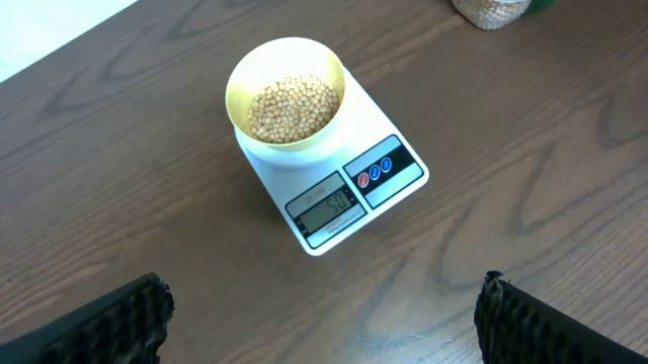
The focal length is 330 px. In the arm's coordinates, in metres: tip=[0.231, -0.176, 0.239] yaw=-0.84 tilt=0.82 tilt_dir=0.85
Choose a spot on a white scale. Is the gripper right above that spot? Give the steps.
White scale: pixel (334, 191)
Going straight down, the gripper lands at: (354, 303)
Gap right in the picture ≈ -0.018 m
Gap up in the picture ≈ 0.109 m
Picture right, in the arm's axes = (cos(yaw), sin(yaw)) = (cos(-0.84), sin(-0.84)) = (0.667, -0.745)
Picture up, in the arm's axes = (-sin(yaw), cos(yaw)) = (0.745, 0.667)
Move = gap right · picture right + gap up · picture up = -0.018 · (0.667, -0.745) + 0.109 · (0.745, 0.667) = (0.069, 0.086) m
New position = tip + move = (0.231, -0.176) + (0.069, 0.086) = (0.300, -0.090) m
Length of the move = √(0.069² + 0.086²) = 0.110 m
Lined up (within 0.02 m)? 0.110 ≥ 0.02, so no
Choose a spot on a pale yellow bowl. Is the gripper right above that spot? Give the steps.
Pale yellow bowl: pixel (291, 57)
Going straight down, the gripper lands at: (354, 303)
Gap right in the picture ≈ -0.058 m
Gap up in the picture ≈ 0.240 m
Picture right, in the arm's axes = (cos(yaw), sin(yaw)) = (cos(-0.84), sin(-0.84)) = (0.667, -0.745)
Picture up, in the arm's axes = (-sin(yaw), cos(yaw)) = (0.745, 0.667)
Move = gap right · picture right + gap up · picture up = -0.058 · (0.667, -0.745) + 0.240 · (0.745, 0.667) = (0.140, 0.203) m
New position = tip + move = (0.231, -0.176) + (0.140, 0.203) = (0.371, 0.027) m
Length of the move = √(0.140² + 0.203²) = 0.247 m
Lined up (within 0.02 m)? 0.247 ≥ 0.02, so no
